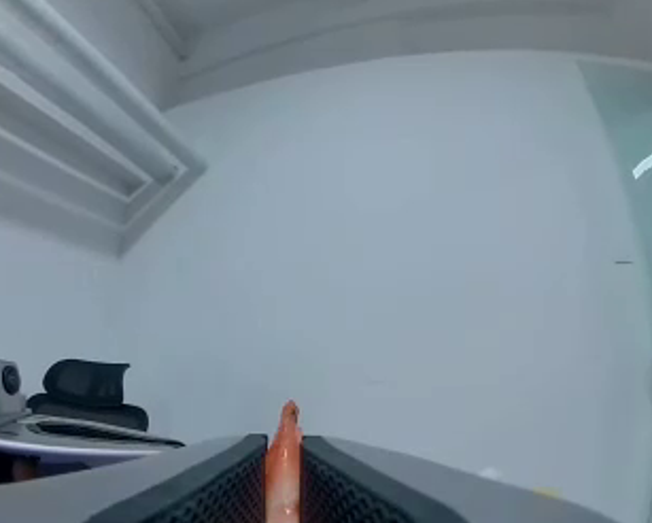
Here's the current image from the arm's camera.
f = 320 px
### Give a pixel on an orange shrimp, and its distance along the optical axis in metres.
(279, 500), 0.1 meters

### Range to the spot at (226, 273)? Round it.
Close to 1.4 meters.

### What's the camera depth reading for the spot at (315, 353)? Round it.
It's 1.2 meters away.

